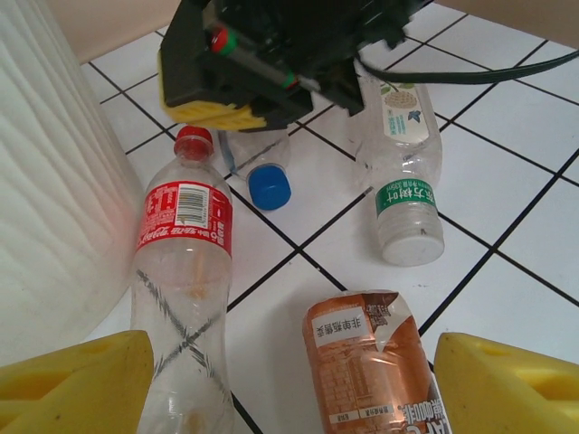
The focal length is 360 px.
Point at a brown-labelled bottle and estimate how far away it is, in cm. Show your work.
Location: (371, 361)
Endpoints: (313, 382), (426, 357)
Size in the image = √((426 − 313)² + (382 − 357)²) = 116 px
Physical size ≈ 5.7 cm
Depth = focal length × physical size / size in the image = 360 × 5.7 / 116 = 17.7 cm
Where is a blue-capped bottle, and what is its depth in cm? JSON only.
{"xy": [270, 188], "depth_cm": 26.0}
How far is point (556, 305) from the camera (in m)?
0.23
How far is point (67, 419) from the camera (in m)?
0.06
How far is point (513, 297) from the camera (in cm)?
23.5
